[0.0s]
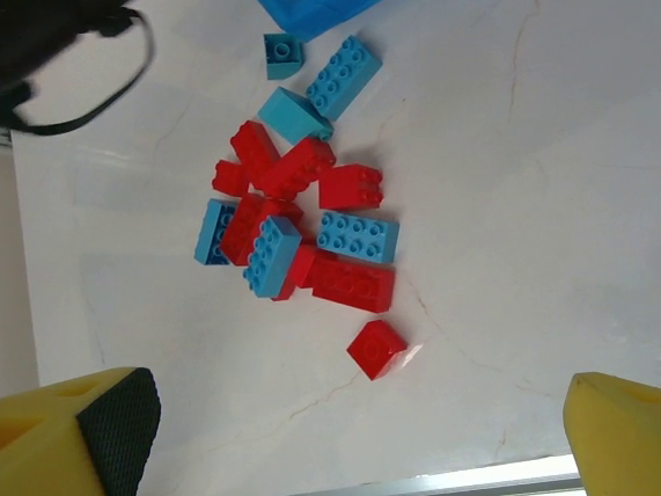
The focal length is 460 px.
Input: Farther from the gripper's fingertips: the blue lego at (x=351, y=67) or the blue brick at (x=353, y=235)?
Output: the blue lego
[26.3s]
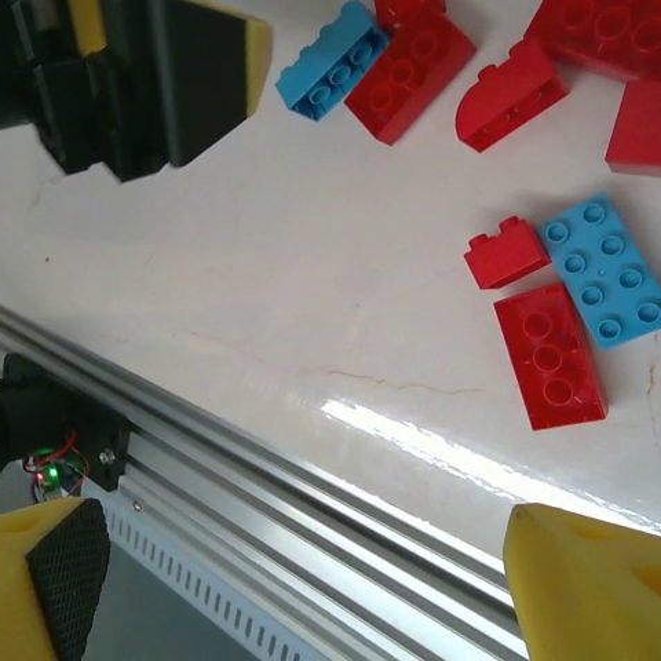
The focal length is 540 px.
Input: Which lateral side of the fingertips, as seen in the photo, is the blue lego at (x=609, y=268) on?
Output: right
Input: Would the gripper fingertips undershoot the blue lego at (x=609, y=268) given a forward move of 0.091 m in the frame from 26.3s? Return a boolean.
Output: true
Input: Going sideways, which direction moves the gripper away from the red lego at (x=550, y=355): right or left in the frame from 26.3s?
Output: left
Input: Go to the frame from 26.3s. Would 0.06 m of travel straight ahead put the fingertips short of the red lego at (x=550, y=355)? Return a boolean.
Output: true
